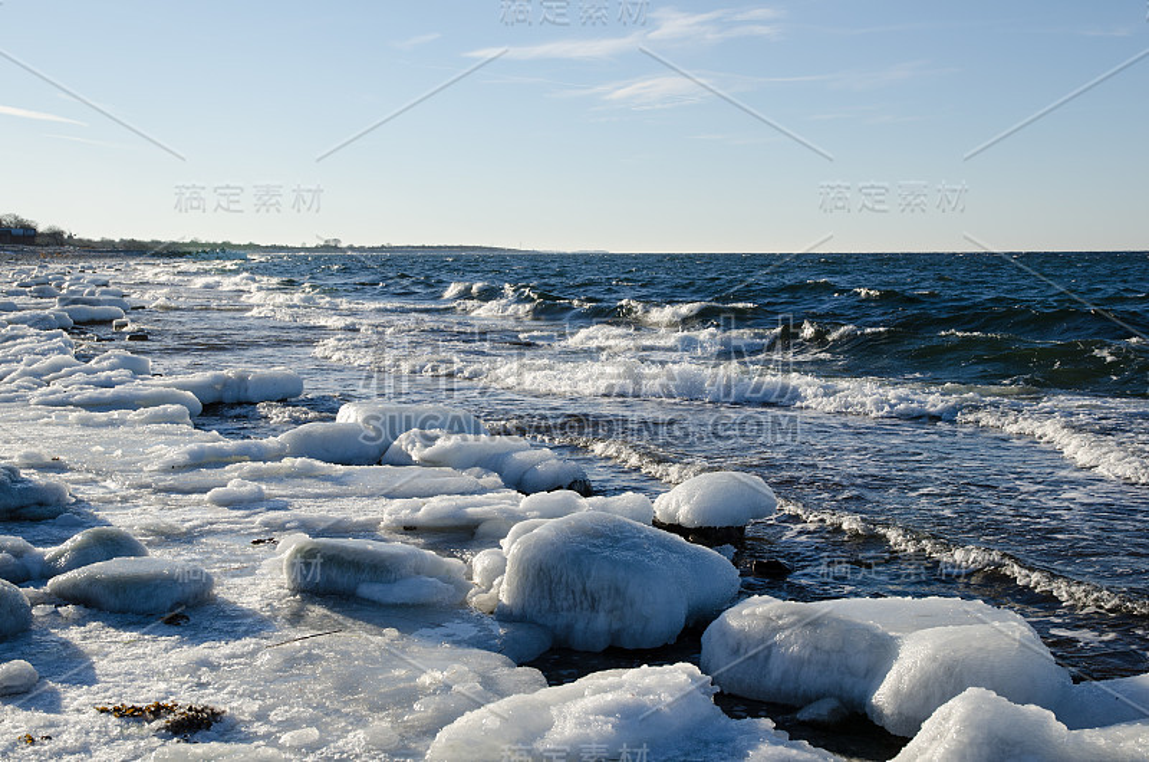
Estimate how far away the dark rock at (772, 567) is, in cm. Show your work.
Edge pixels: (751, 569), (793, 569)
Real size: about 23.9 cm
Size in pixels = 793 - 751 = 42 px
Focal length: about 870 px
Distance from the camera = focal length * real size / size in pixels = 870 * 23.9 / 42 = 495.1 cm
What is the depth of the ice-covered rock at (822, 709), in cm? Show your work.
Edge pixels: (798, 721), (844, 706)
Real size: about 18.5 cm
Size in pixels = sqrt((844 - 798)^2 + (721 - 706)^2) = 48 px
Distance from the camera = focal length * real size / size in pixels = 870 * 18.5 / 48 = 335.3 cm
